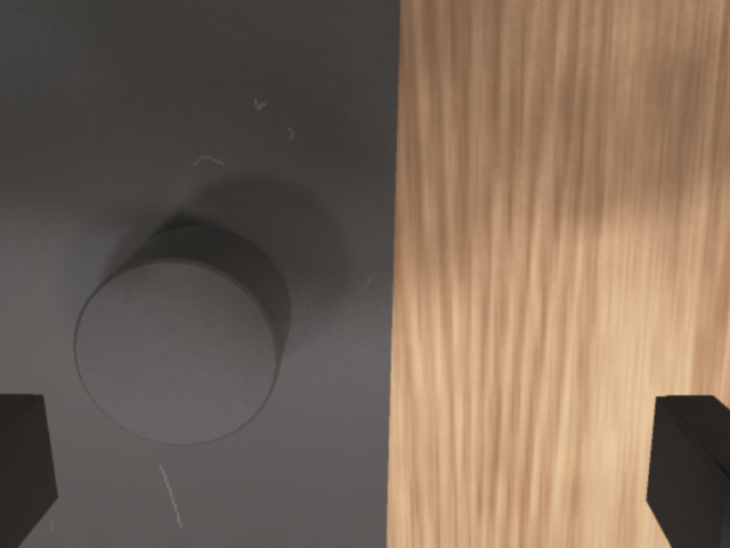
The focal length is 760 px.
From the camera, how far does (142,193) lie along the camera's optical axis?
0.815ft

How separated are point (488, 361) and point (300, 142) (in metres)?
0.101

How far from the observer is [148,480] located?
0.920 ft

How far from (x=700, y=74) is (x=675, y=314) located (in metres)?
0.082

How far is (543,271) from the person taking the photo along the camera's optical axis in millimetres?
258

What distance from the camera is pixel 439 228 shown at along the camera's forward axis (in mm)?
254

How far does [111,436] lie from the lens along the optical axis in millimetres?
275

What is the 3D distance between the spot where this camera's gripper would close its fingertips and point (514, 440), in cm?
16.6

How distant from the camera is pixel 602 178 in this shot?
249 millimetres

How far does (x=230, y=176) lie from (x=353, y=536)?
0.143 metres

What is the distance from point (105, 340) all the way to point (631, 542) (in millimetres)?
210

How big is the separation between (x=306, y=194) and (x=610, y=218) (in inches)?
4.04

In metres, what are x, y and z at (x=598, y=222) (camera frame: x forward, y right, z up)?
(0.253, 0.079, 0.018)

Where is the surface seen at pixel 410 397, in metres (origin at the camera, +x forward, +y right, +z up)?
(0.273, 0.016, -0.045)

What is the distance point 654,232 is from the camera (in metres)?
0.254

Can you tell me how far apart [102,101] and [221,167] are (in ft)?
0.136

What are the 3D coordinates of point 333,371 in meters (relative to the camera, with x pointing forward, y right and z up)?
(0.267, -0.011, -0.034)

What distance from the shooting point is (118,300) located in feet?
0.713

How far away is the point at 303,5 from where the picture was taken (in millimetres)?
231
